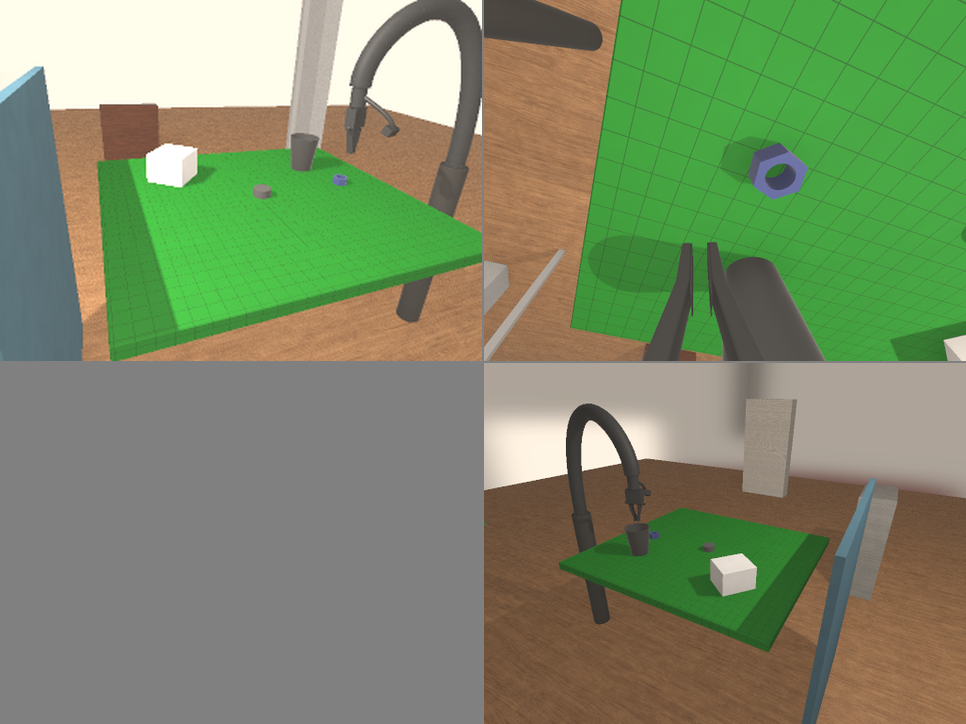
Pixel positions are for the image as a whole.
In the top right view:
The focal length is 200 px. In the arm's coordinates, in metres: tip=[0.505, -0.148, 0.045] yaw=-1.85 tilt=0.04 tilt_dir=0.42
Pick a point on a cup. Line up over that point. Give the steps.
Cup: at (772, 317)
Going straight down, the gripper lands at: (700, 181)
Offset right in the image ≈ 0.059 m
Offset up in the image ≈ -0.093 m
Image right, in the arm's axes = (cos(yaw), sin(yaw)) = (cos(-1.85), sin(-1.85)) = (-0.276, -0.961)
Image up, in the arm's axes = (-sin(yaw), cos(yaw)) = (0.961, -0.276)
Move = offset right × image right + offset up × image up = 0.059 × (-0.276, -0.961) + (-0.093) × (0.961, -0.276) = (-0.106, -0.031) m
Target = tip + move = (0.505, -0.148) + (-0.106, -0.031) = (0.399, -0.179) m
Distance to move = √((-0.106)² + (-0.031)²) = 0.110 m
Lined up before moving (within 0.02 m)? 0.110 ≥ 0.02, so no
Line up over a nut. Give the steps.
Nut: at (782, 180)
Going straight down, the gripper lands at: (700, 181)
Offset right in the image ≈ 0.071 m
Offset up in the image ≈ 0.006 m
Image right, in the arm's axes = (cos(yaw), sin(yaw)) = (cos(-1.85), sin(-1.85)) = (-0.276, -0.961)
Image up, in the arm's axes = (-sin(yaw), cos(yaw)) = (0.961, -0.276)
Move = offset right × image right + offset up × image up = 0.071 × (-0.276, -0.961) + 0.006 × (0.961, -0.276) = (-0.014, -0.070) m
Target = tip + move = (0.505, -0.148) + (-0.014, -0.070) = (0.491, -0.218) m
Distance to move = √((-0.014)² + (-0.070)²) = 0.071 m
Lined up before moving (within 0.02 m)? 0.071 ≥ 0.02, so no
